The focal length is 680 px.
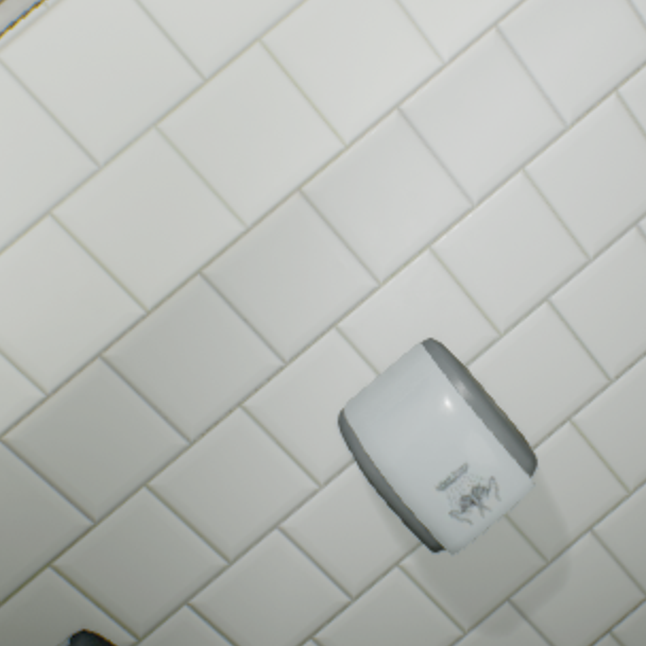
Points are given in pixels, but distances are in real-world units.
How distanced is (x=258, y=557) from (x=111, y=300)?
614 mm

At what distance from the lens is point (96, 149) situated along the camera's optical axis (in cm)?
134

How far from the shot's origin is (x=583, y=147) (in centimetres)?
132

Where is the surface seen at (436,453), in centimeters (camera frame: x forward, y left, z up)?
(125, -22, -24)

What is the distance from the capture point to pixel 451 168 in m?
1.34

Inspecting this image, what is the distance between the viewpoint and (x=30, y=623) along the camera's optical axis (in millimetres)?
1540

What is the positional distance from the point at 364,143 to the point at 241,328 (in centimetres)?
44

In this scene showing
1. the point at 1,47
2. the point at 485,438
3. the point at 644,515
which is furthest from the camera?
the point at 644,515

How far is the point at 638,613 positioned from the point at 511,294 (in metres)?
0.86

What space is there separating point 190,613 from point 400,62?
122 cm

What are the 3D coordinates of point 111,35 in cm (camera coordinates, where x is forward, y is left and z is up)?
(130, 36, 52)

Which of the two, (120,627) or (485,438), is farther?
(120,627)

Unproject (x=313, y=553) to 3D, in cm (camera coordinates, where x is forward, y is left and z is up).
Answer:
(151, 1, -50)

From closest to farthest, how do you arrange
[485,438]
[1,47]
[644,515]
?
1. [485,438]
2. [1,47]
3. [644,515]

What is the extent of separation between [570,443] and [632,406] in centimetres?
16

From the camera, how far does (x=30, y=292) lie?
4.59 feet

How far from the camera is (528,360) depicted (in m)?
1.41

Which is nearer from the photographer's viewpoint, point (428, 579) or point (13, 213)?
point (13, 213)

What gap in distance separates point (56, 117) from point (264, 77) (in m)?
0.38

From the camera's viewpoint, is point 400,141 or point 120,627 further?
point 120,627

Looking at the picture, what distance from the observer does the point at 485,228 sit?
1.36 m

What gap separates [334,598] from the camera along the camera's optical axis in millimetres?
1530

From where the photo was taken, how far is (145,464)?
4.82 feet
